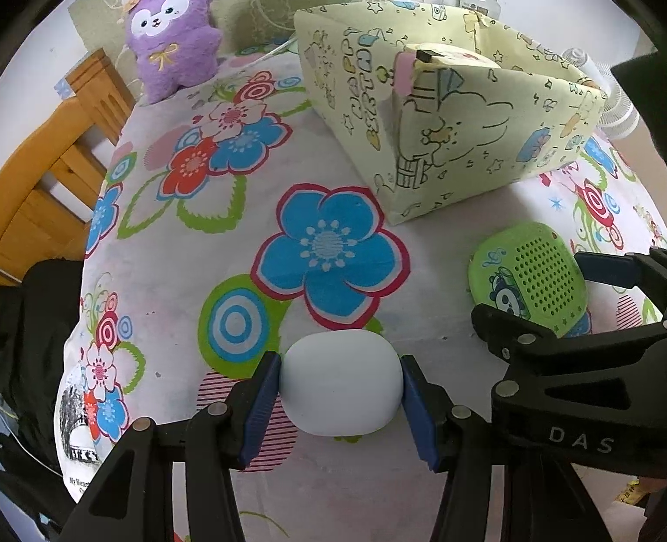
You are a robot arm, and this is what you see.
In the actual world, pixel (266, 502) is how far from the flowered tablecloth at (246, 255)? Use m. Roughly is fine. Roughly 0.14 m.
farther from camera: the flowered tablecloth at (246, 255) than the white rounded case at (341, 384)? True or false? True.
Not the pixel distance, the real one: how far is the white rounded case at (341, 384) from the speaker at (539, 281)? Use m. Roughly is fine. Roughly 0.12 m.
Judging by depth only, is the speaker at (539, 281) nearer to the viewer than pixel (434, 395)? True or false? False.
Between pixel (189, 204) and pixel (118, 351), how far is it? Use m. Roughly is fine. Roughly 0.12 m.
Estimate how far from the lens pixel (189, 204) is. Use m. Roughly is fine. Roughly 0.17 m.
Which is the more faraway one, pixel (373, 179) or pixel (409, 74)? Pixel (373, 179).
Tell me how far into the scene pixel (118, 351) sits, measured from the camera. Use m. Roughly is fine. Roughly 0.13 m.
